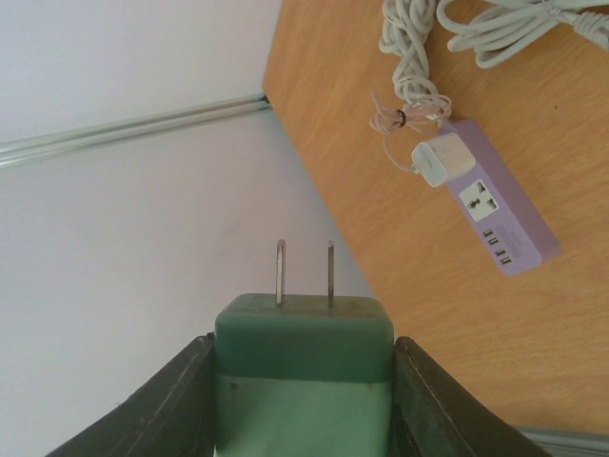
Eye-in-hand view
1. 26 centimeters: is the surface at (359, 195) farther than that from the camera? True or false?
true
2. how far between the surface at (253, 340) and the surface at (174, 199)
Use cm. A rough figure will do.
65
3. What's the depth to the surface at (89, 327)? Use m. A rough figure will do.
0.57
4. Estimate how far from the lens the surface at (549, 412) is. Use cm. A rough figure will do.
41
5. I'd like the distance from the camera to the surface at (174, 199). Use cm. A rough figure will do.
69
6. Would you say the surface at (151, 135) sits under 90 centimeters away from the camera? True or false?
true
